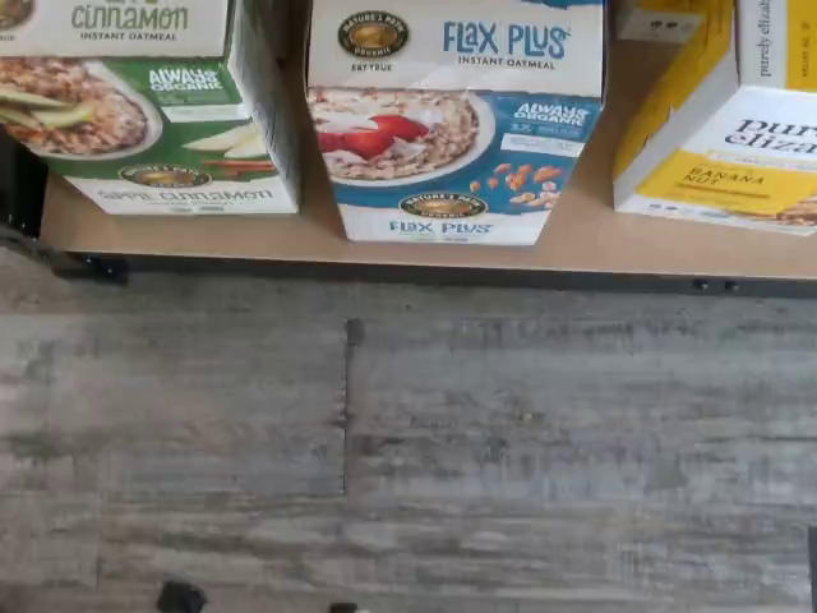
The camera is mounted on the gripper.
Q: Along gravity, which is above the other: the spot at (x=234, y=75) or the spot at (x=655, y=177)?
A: spot at (x=234, y=75)
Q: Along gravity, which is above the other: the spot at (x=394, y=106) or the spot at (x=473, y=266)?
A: spot at (x=394, y=106)
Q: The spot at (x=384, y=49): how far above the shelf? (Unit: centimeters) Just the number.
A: 20.5
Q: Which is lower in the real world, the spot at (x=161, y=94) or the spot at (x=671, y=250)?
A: spot at (x=671, y=250)
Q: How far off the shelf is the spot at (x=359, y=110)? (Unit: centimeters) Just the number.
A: 19.2
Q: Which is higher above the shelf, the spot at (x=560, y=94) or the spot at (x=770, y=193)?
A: spot at (x=560, y=94)
